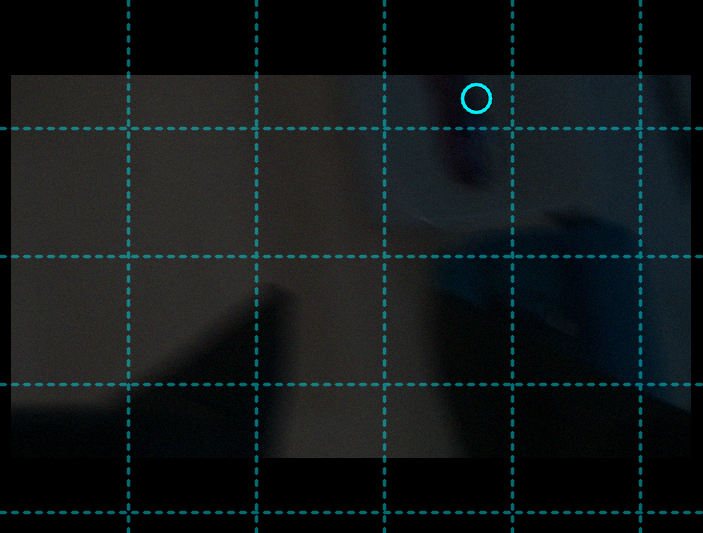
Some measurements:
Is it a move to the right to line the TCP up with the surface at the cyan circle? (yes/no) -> yes
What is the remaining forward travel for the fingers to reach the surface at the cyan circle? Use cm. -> approx. 29.8cm
